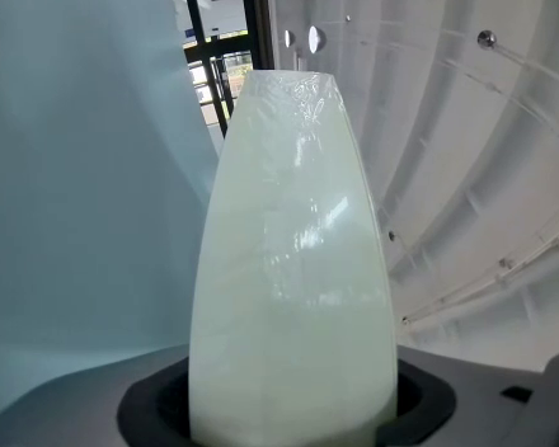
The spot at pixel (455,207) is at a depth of two hundred twenty centimetres.
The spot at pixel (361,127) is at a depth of four hundred twenty-five centimetres.
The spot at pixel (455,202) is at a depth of two hundred seventeen centimetres.
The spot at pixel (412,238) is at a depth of three hundred twenty-one centimetres.
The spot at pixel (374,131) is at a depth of three hundred ninety-one centimetres.
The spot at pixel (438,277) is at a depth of two hundred fifty centimetres.
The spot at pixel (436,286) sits two hundred fifty-two centimetres from the camera.
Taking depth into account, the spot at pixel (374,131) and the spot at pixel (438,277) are three hundred thirty-one centimetres apart.
